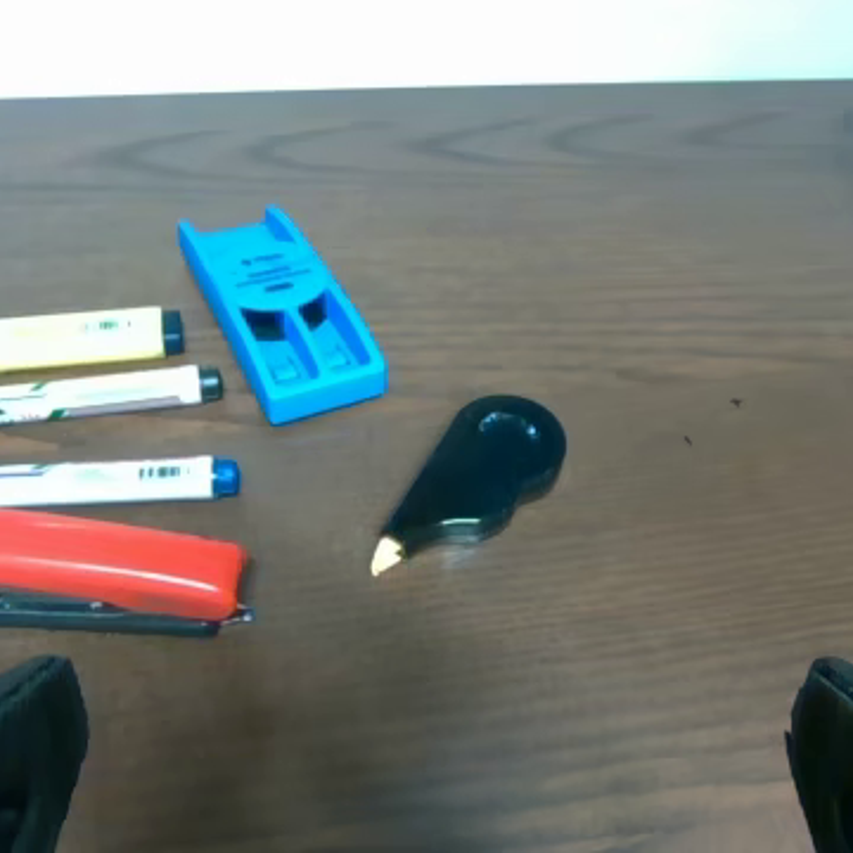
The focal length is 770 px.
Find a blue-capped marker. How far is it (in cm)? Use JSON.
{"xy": [202, 477], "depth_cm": 27.9}
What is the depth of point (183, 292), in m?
0.379
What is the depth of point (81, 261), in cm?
39.2
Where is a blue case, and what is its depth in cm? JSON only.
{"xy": [287, 316], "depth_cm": 33.3}
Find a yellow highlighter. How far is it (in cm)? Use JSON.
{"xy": [3, 344], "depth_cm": 32.0}
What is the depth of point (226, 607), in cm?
23.2
